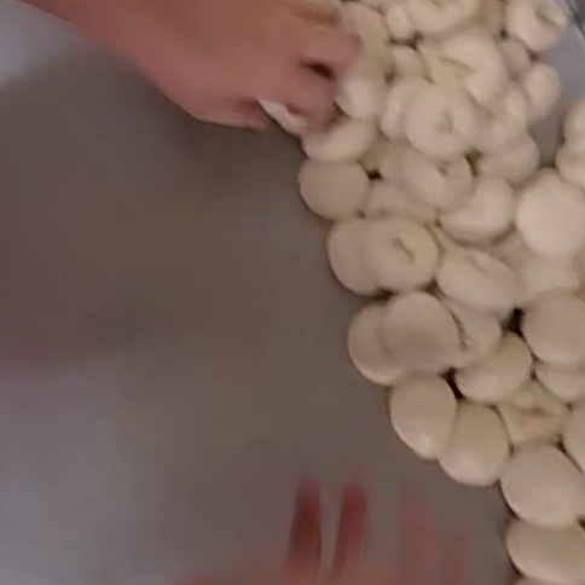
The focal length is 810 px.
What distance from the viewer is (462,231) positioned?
22.30 inches

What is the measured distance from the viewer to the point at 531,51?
59.4 cm

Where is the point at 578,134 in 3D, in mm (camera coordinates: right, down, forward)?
(198, -114, 605)

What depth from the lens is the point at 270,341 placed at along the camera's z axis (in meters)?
0.59

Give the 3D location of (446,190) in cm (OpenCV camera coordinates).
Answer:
(9.8, -6.9, 55.1)

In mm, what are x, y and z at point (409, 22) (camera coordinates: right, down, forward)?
(81, -192, 575)

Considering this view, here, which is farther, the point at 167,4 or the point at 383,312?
the point at 383,312

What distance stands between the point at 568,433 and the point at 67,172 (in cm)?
38.3

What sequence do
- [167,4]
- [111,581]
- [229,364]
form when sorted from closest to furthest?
1. [167,4]
2. [111,581]
3. [229,364]

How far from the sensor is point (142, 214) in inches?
23.43

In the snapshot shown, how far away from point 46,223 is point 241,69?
0.702 ft

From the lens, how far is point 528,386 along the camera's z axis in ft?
1.88

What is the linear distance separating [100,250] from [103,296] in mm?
35

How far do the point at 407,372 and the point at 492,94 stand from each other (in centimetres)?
19.1

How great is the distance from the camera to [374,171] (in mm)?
576

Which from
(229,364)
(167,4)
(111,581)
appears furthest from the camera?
(229,364)

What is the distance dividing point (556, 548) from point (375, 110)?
11.69 inches

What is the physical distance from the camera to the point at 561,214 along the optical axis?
0.57m

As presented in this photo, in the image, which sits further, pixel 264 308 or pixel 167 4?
pixel 264 308

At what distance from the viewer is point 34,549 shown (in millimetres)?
533

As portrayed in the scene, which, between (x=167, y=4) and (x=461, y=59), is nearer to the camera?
(x=167, y=4)

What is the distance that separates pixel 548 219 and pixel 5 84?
1.292ft

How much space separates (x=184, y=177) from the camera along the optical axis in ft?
1.95
